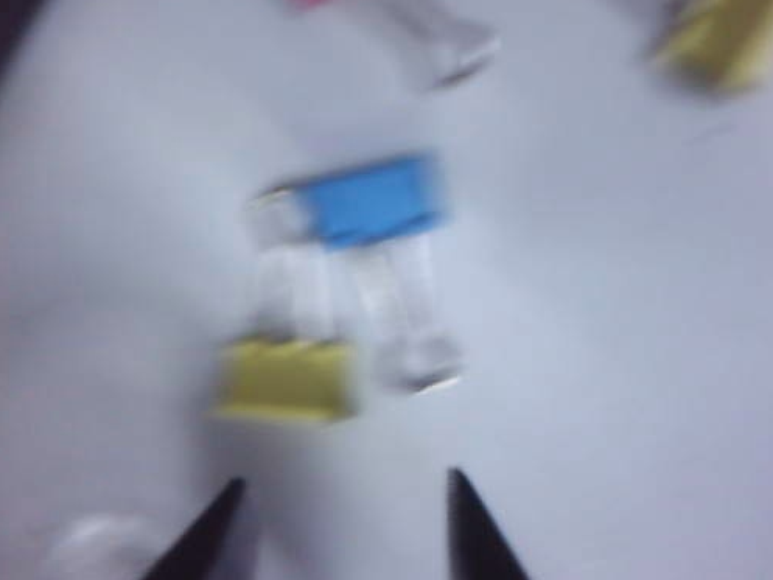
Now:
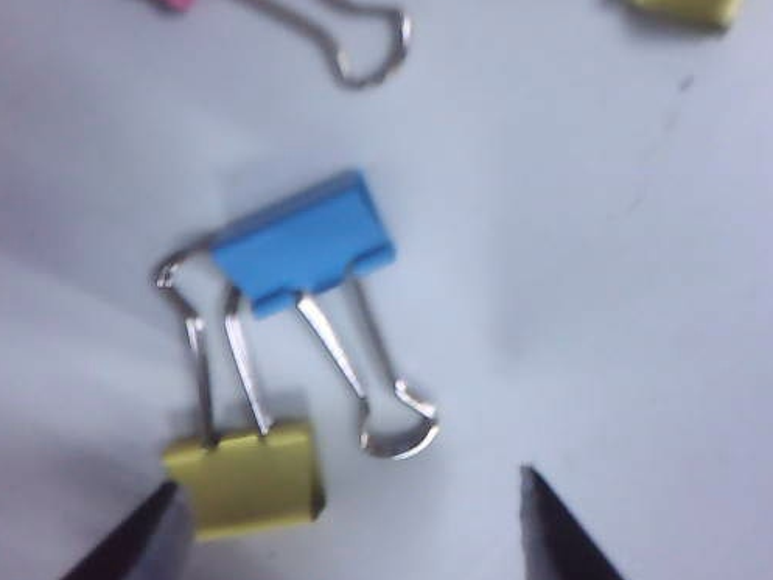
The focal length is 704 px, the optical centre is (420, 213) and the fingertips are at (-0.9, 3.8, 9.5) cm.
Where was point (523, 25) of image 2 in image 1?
[576, 63]
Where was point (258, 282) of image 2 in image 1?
[330, 224]
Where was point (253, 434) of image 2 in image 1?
[299, 345]
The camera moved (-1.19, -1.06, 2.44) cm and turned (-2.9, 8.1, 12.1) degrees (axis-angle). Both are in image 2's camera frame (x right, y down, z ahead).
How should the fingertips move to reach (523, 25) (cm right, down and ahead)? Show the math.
Match in image 1: (576, 63)
Lens distortion: small
Corrected for the turn = (576, 63) rotated by (2.9, -8.1, -12.1) degrees = (438, 10)
Disparity in x = 438 − 523 = -85 px
Pixels from centre = 438 − 420 = 18 px
Depth = (focal length × move right − pixels from centre × move ahead) / disparity = (704 × (-1.19) − 18 × 2.44) / (-85) = (-837.76 − 43.92) / (-85) = -881.68 / (-85) = 10.4 cm
Right of the camera = (x − centre x) × depth / focal length = (523 − 420) × 10.4 / 704 = 1.5 cm
Down from the camera = (y − centre y) × depth / focal length = (25 − 213) × 10.4 / 704 = -2.8 cm
From the fingertips = (right, down, depth) − fingertips = (1.5, -2.8, 10.4) − (-0.9, 3.8, 9.5) = (2.4, -6.6, 0.9) cm
If I closed now, would that point be between the fingertips? no
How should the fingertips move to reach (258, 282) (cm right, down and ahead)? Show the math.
Match in image 1: (330, 224)
Lens distortion: small
Corrected for the turn = (330, 224) rotated by (2.9, -8.1, -12.1) degrees = (228, 218)
Disparity in y = 218 − 282 = -64 px
Pixels from centre = 218 − 213 = 5 px
Depth = (focal length × move down − pixels from centre × move ahead) / disparity = (704 × (-1.06) − 5 × 2.44) / (-64) = (-746.24 − 12.2) / (-64) = -758.44 / (-64) = 11.9 cm
Right of the camera = (x − centre x) × depth / focal length = (258 − 420) × 11.9 / 704 = -2.7 cm
Down from the camera = (y − centre y) × depth / focal length = (282 − 213) × 11.9 / 704 = 1.2 cm
From the fingertips = (right, down, depth) − fingertips = (-2.7, 1.2, 11.9) − (-0.9, 3.8, 9.5) = (-1.8, -2.6, 2.4) cm
If I closed now, would that point be between the fingertips? no
